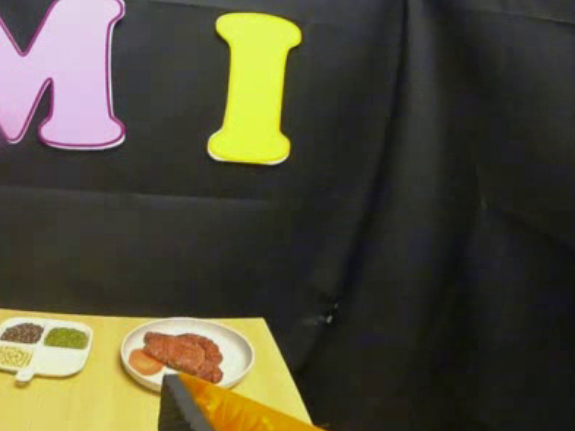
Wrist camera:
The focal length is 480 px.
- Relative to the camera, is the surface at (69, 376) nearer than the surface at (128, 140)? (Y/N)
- Y
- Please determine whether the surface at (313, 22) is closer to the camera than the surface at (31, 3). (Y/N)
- N
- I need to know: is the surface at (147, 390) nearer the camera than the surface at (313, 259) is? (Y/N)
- Y
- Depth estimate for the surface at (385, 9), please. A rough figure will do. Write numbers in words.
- ninety-one centimetres
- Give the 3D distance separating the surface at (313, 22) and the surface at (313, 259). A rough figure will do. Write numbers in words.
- fifty-two centimetres
